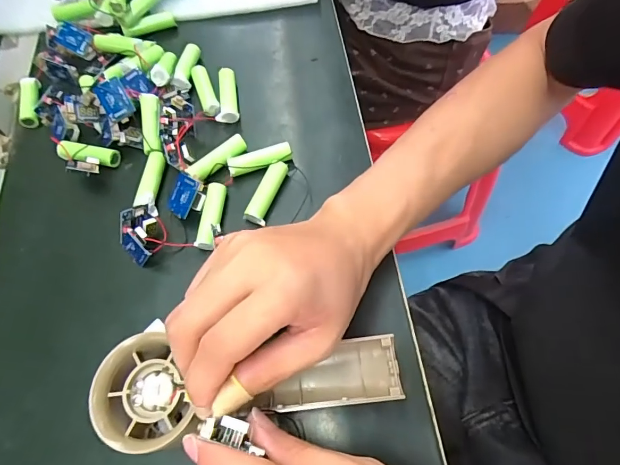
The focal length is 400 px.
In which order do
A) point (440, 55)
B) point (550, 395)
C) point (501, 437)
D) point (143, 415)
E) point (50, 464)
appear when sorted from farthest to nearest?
point (440, 55) → point (501, 437) → point (550, 395) → point (50, 464) → point (143, 415)

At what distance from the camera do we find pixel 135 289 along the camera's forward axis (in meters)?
0.29

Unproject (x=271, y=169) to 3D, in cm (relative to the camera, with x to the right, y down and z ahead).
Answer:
(-2.9, -4.7, 30.2)

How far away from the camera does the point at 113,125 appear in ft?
1.04

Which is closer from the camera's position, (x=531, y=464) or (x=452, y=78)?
(x=531, y=464)

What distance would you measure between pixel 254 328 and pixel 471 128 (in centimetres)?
20.6

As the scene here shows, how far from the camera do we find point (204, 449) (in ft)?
0.57

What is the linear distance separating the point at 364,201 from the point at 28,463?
0.854ft

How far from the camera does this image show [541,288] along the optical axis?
1.163 feet

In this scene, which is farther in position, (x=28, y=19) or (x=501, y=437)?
(x=28, y=19)

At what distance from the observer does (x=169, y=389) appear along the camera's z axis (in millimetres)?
212

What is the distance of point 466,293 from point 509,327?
0.07 m

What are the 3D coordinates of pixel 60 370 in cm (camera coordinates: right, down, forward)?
(-16.8, 9.3, 27.2)

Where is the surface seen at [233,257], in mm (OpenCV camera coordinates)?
(-35, 12, 186)

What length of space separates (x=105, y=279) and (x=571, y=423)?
0.36 meters

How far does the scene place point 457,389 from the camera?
388mm

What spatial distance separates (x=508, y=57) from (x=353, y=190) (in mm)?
167

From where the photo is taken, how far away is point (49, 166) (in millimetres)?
346

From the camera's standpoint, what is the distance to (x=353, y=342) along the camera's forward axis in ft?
0.74

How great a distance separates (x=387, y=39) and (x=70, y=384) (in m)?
0.54

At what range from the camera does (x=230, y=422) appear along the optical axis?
18.1 centimetres

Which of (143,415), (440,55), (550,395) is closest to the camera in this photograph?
(143,415)

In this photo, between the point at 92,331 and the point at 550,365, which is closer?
the point at 92,331
